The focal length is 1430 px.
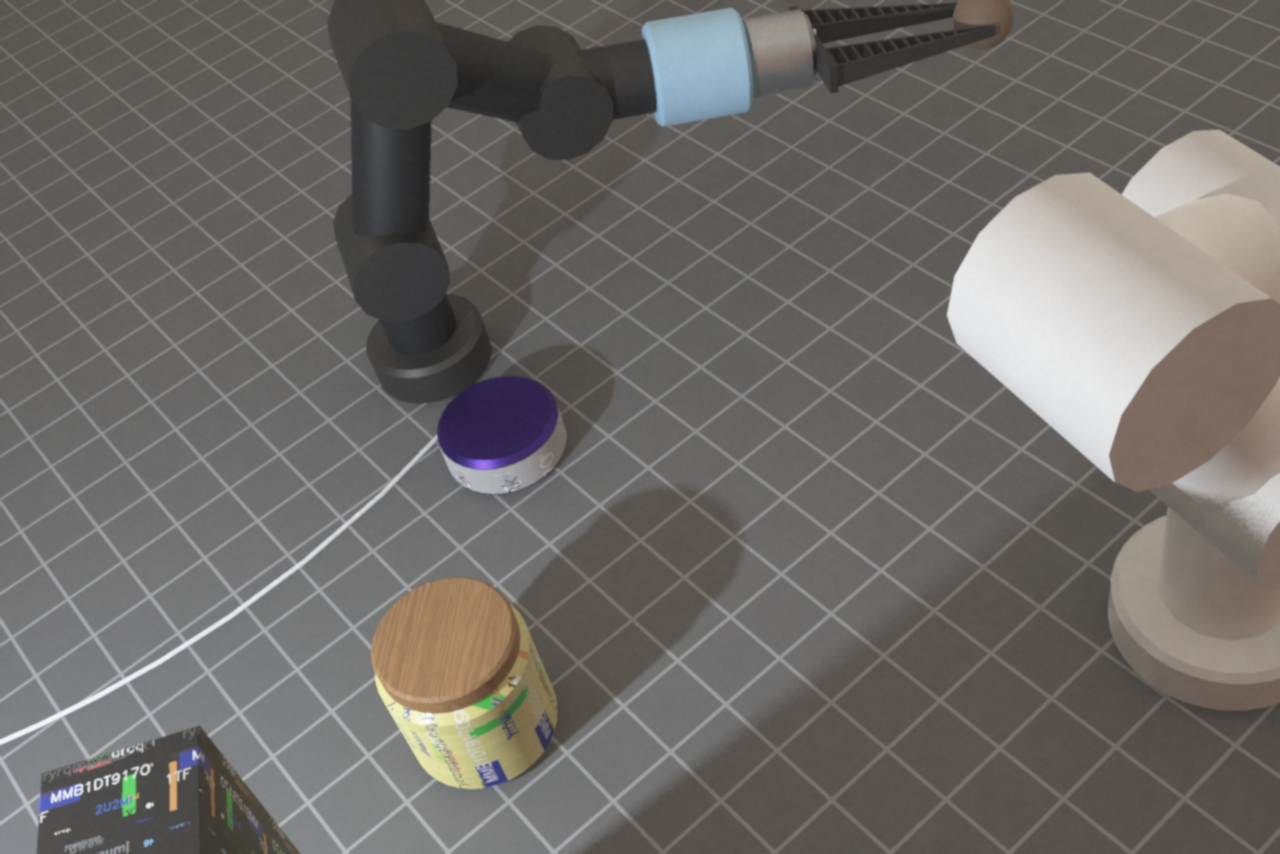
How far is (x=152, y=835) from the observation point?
497mm

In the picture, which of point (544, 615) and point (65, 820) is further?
point (544, 615)

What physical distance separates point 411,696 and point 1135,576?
404 millimetres

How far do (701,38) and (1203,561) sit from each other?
0.484m

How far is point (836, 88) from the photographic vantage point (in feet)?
3.190

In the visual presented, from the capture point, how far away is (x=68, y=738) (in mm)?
898

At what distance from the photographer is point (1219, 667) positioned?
75.3 centimetres

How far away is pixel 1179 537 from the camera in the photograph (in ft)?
2.410

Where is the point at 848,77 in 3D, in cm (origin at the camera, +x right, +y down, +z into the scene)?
(14.2, -23.8, 97.6)

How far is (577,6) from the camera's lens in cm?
136.7

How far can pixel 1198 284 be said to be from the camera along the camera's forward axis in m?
0.520

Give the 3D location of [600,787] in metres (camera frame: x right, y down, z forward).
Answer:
(-0.022, 0.204, 0.810)

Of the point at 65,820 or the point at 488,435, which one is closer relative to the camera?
the point at 65,820

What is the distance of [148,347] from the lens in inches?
44.92

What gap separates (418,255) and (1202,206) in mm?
506

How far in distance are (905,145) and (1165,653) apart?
1.693 ft

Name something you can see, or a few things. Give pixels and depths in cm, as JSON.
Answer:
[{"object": "jar", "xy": [464, 682], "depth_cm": 75.7}]

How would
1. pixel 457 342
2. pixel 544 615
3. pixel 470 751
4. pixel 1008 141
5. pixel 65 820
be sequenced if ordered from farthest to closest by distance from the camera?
pixel 1008 141, pixel 457 342, pixel 544 615, pixel 470 751, pixel 65 820
